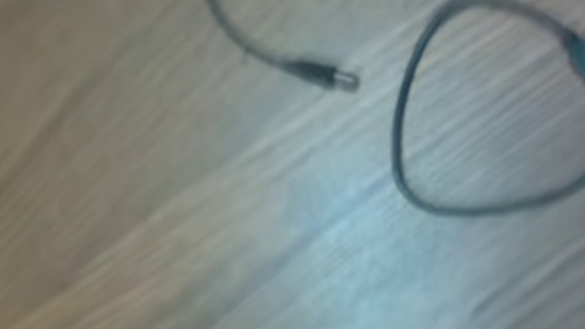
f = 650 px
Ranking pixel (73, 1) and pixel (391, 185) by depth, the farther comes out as pixel (73, 1).
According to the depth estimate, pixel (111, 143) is 470 mm from the camera.
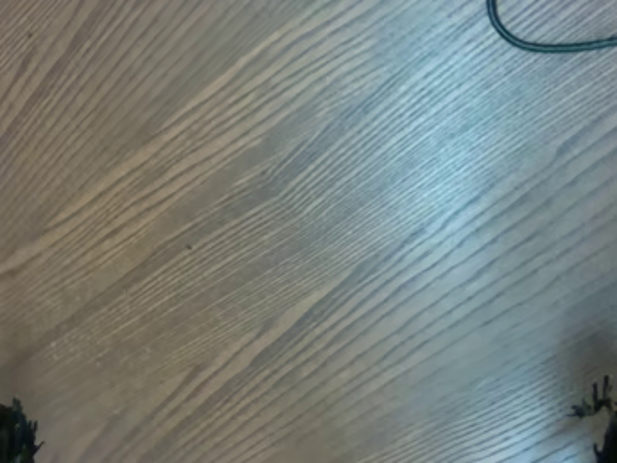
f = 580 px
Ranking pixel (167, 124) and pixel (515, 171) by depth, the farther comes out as pixel (167, 124).
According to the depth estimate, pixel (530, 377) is 361 mm from the camera.
